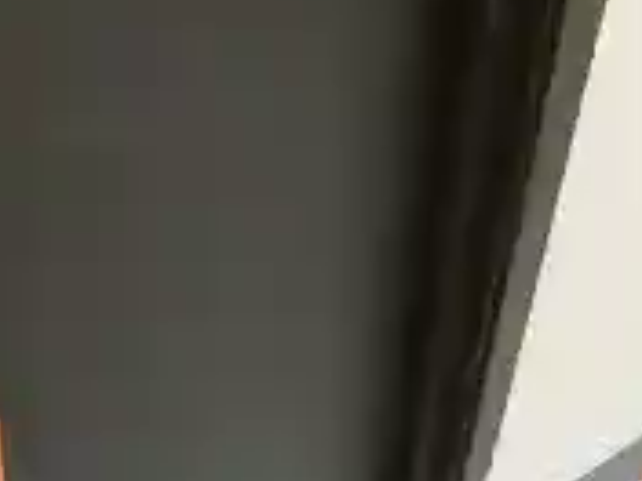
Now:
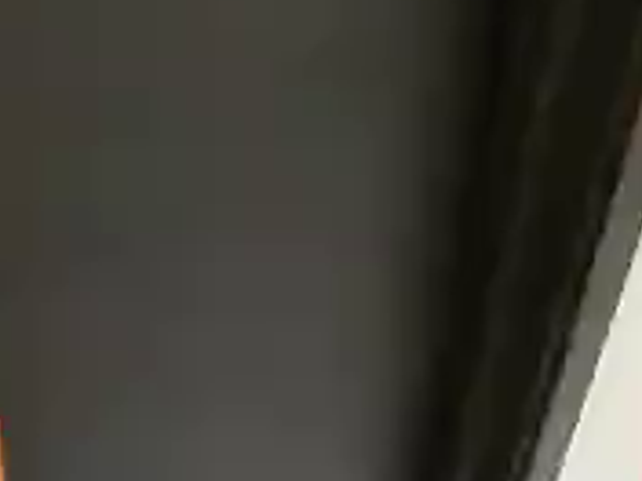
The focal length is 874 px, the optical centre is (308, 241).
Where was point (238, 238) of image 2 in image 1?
[244, 106]
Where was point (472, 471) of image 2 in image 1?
[447, 349]
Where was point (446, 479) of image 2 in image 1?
[426, 361]
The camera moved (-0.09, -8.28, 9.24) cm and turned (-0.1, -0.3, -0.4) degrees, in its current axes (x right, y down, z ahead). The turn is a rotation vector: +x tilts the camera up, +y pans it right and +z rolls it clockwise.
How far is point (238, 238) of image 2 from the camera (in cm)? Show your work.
Match in image 1: (244, 106)
Lens distortion: small
With the camera's turn undone = (244, 106) rotated by (0.1, 0.3, 0.4) degrees = (250, 104)
Parallax in y = 104 - 238 = -134 px
Pixels from centre = 104 - 241 = -137 px
Depth = (focal length * move down - pixels from centre * move ahead) / parallax = (874 * (-8.28) - (-137) * 9.24) / (-134) = (-7236.72 - (-1265.88)) / (-134) = -5970.84 / (-134) = 44.6 cm
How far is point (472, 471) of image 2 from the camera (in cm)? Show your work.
Match in image 1: (447, 349)
Lens distortion: small
With the camera's turn undone = (447, 349) rotated by (0.1, 0.3, 0.4) degrees = (451, 349)
Parallax in y = 349 - 471 = -122 px
Pixels from centre = 349 - 241 = 108 px
Depth = (focal length * move down - pixels from centre * move ahead) / parallax = (874 * (-8.28) - 108 * 9.24) / (-122) = (-7236.72 - 997.92) / (-122) = -8234.64 / (-122) = 67.5 cm
